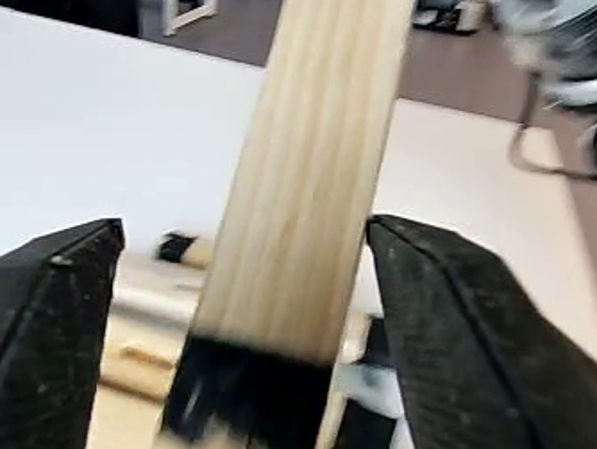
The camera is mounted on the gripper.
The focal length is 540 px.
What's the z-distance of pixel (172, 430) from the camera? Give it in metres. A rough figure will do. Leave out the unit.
0.10
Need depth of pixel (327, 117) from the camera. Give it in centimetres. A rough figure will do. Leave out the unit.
12
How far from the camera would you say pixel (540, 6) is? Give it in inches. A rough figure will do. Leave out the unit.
11
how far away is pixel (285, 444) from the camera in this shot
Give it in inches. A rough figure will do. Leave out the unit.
4
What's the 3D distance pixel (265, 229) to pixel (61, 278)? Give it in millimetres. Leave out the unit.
48
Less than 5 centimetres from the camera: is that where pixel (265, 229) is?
No
